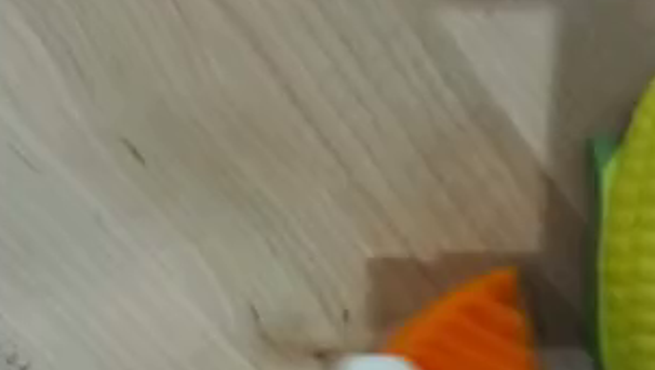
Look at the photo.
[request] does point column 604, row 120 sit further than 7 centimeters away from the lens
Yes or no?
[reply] yes
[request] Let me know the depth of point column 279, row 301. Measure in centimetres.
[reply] around 20.6 centimeters
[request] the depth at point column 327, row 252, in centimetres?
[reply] around 20.1 centimeters
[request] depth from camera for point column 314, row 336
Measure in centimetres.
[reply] around 20.6 centimeters
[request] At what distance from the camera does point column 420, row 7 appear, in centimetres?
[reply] around 18.5 centimeters
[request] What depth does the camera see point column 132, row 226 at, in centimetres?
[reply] around 20.7 centimeters
